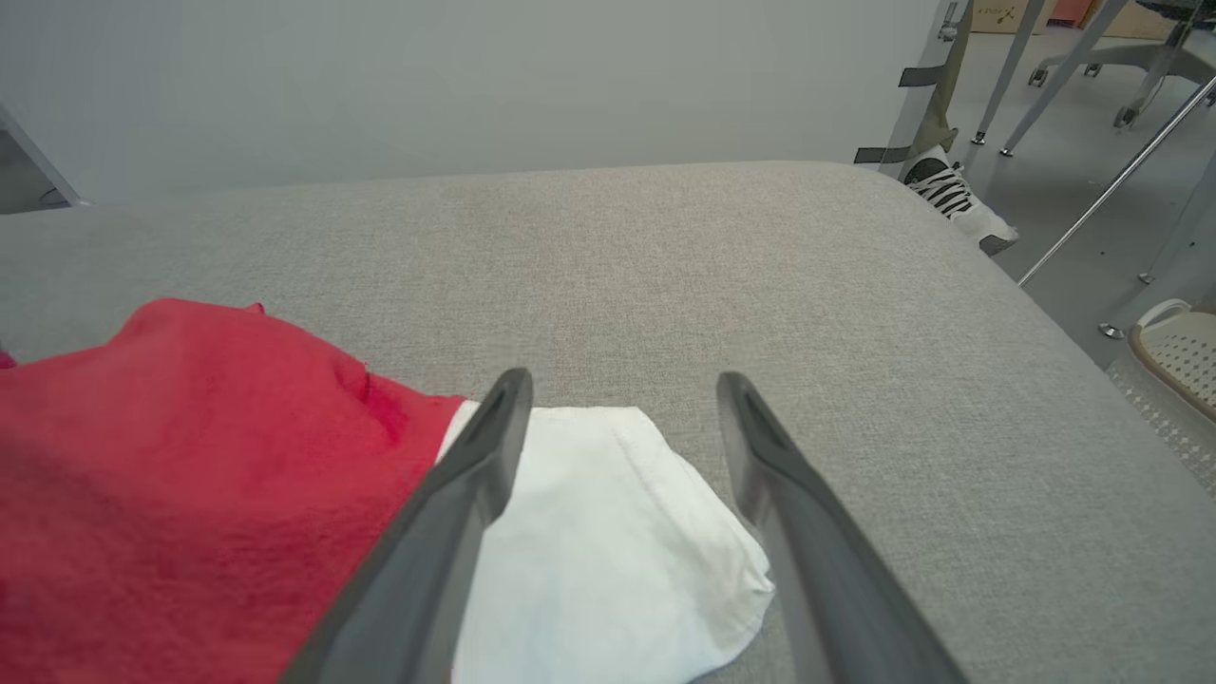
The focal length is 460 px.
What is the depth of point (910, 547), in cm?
17.8
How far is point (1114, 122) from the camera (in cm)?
137.8
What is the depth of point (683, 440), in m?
0.206
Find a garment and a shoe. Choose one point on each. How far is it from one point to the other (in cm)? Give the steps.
Garment: pixel (622, 592), depth ≈ 15.8 cm
Shoe: pixel (935, 181), depth ≈ 74.7 cm
Offset in the image plane ≈ 63.6 cm
Depth offset = 74.7 - 15.8 = 58.9 cm
Distance = √(offset in the image plane² + depth offset²) = √(63.6² + 58.9²) = 86.7 cm
